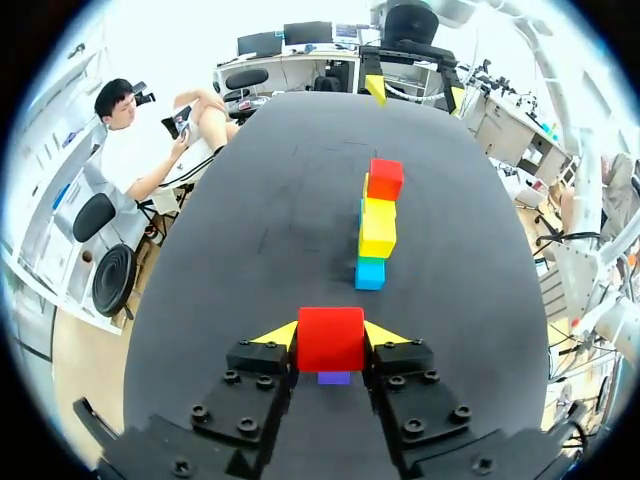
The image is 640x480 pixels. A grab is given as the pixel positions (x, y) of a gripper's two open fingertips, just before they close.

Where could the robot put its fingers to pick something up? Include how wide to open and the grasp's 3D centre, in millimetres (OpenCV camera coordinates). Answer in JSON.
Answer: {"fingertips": [[344, 191], [415, 215]], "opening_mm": 77, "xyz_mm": [50, -42, 205]}

